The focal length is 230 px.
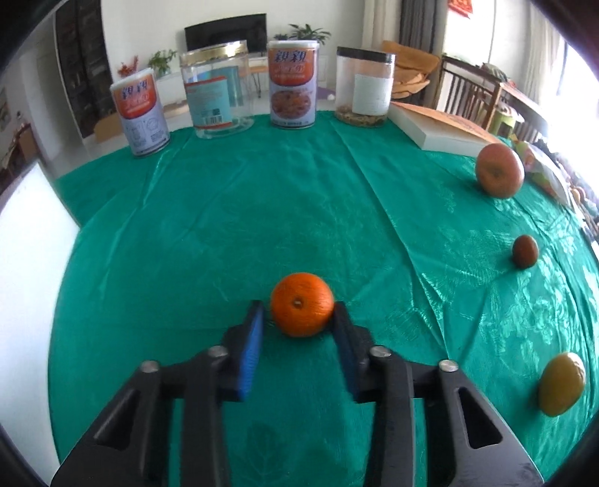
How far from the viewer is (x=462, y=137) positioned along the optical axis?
0.794ft

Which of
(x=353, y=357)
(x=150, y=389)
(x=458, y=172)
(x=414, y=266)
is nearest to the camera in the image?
(x=150, y=389)

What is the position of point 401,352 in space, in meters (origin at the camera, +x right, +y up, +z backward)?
(0.059, -0.059, -0.112)

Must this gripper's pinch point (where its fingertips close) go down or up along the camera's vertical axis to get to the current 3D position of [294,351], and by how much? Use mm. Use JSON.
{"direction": "down", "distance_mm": 21}

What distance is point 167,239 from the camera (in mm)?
163

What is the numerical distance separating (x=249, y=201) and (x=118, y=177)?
0.677 feet

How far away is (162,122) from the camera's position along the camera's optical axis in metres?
0.25

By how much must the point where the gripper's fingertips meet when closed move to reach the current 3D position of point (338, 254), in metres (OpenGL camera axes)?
(0.028, 0.031, -0.023)

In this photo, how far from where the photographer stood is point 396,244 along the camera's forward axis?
159mm

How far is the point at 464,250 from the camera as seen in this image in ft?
0.51

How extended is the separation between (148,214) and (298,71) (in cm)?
22.7

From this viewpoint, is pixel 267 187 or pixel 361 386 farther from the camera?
pixel 267 187

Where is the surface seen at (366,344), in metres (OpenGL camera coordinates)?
(0.028, -0.038, -0.083)

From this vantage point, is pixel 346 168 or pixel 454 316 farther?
pixel 346 168

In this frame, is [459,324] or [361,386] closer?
[361,386]

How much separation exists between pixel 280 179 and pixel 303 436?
197 millimetres

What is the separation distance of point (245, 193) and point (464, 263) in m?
0.19

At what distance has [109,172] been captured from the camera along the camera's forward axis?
9.48 inches

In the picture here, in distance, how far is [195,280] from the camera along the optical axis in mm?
142

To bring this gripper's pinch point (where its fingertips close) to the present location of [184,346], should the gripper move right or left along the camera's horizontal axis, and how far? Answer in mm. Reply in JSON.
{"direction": "left", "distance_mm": 65}

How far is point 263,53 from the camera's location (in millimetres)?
1773

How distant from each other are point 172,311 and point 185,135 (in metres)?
0.27

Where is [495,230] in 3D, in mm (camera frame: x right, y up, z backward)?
(200, 17, -169)

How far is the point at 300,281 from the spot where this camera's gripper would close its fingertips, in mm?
24

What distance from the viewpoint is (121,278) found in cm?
14.0

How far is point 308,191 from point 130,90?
260mm

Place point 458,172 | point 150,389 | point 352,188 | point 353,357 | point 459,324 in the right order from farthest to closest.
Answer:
1. point 458,172
2. point 352,188
3. point 459,324
4. point 353,357
5. point 150,389
